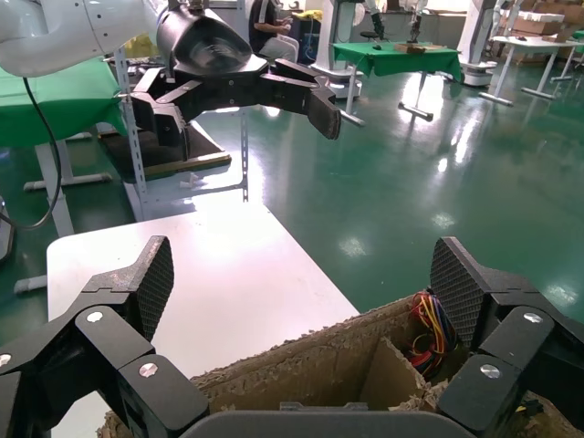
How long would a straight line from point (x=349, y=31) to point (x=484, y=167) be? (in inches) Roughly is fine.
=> 85 inches
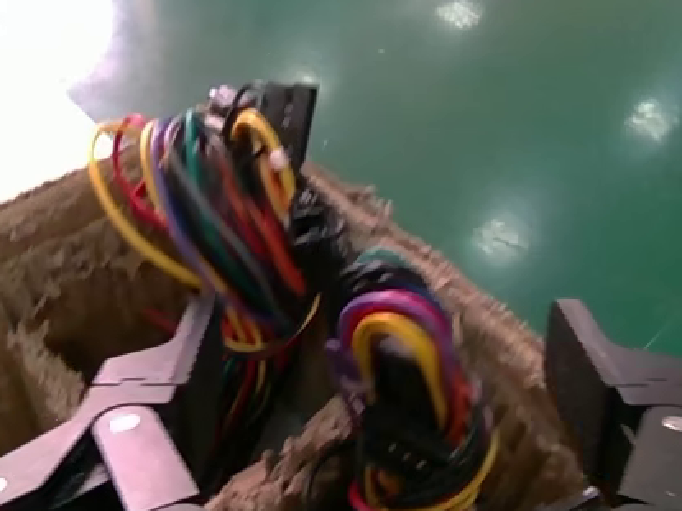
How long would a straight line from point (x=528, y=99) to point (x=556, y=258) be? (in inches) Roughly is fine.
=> 21 inches
